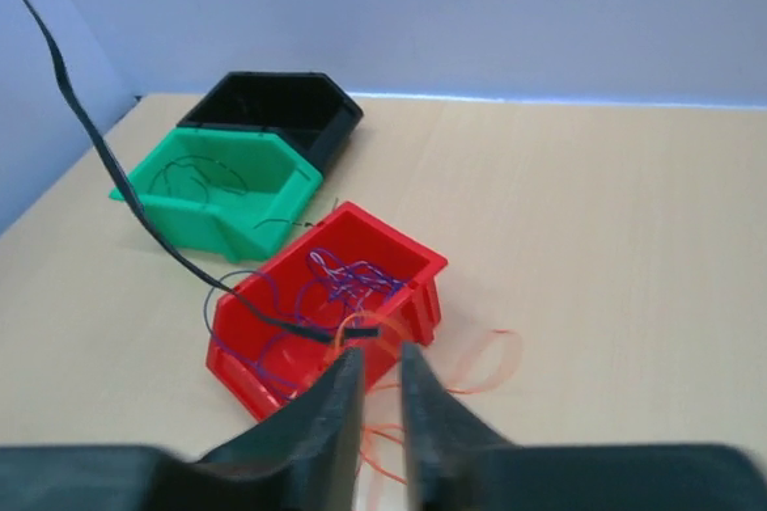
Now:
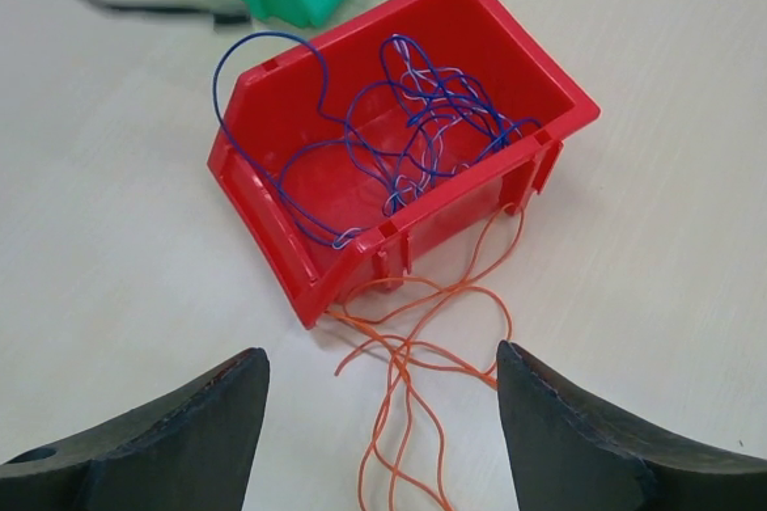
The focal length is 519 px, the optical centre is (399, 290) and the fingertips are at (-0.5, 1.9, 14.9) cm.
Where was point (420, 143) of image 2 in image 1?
[349, 314]
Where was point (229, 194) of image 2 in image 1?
[223, 381]
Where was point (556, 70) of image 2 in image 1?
[415, 244]
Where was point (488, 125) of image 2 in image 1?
[391, 289]
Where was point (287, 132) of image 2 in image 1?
[257, 330]
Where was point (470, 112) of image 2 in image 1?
[377, 285]
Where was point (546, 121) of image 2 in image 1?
[414, 275]
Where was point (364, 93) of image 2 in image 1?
[304, 292]
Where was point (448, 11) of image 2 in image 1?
[345, 229]
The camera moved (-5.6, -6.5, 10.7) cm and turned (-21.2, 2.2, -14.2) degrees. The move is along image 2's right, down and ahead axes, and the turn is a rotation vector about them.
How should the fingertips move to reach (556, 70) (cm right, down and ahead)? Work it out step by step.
Same point in image 1: (415, 244)
Lens distortion: small
Corrected for the turn = (415, 244) rotated by (21.2, -2.2, 14.2) degrees = (433, 40)
Disparity in x = 433 - 556 = -123 px
Pixels from centre = 433 - 399 = 34 px
Depth = (focal length * move right - pixels from centre * move ahead) / disparity = (519 * (-5.6) - 34 * 10.7) / (-123) = (-2906.4 - 363.8) / (-123) = -3270.2 / (-123) = 26.6 cm
Right of the camera ≈ 8.2 cm
Down from the camera ≈ -11.4 cm
Offset = (right, down, depth) - fingertips = (8.2, -11.4, 26.6) - (-0.5, 1.9, 14.9) = (8.7, -13.3, 11.7) cm
Between the fingers? no
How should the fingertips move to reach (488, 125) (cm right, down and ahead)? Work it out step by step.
Same point in image 1: (391, 289)
Lens distortion: small
Corrected for the turn = (391, 289) rotated by (21.2, -2.2, 14.2) degrees = (395, 85)
Disparity in x = 395 - 488 = -93 px
Pixels from centre = 395 - 399 = -4 px
Depth = (focal length * move right - pixels from centre * move ahead) / disparity = (519 * (-5.6) - (-4) * 10.7) / (-93) = (-2906.4 - (-42.8)) / (-93) = -2863.6 / (-93) = 30.8 cm
Right of the camera = (x - centre x) * depth / focal length = (488 - 399) * 30.8 / 519 = 5.3 cm
Down from the camera = (y - centre y) * depth / focal length = (125 - 290) * 30.8 / 519 = -9.8 cm
Offset = (right, down, depth) - fingertips = (5.3, -9.8, 30.8) - (-0.5, 1.9, 14.9) = (5.8, -11.7, 15.9) cm
Between the fingers? no
